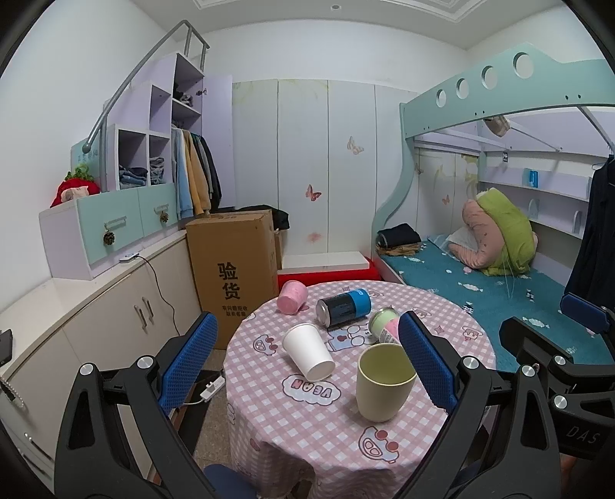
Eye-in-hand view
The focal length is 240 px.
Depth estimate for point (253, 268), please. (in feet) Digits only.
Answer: 4.0
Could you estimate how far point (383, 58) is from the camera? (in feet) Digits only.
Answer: 5.0
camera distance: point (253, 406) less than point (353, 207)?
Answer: yes
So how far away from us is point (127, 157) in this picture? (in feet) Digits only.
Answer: 2.9
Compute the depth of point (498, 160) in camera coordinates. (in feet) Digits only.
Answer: 5.0
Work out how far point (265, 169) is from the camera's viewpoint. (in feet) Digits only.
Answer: 5.8
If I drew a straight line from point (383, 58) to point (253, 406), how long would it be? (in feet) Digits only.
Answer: 7.9
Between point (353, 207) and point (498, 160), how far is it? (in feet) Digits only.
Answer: 4.9
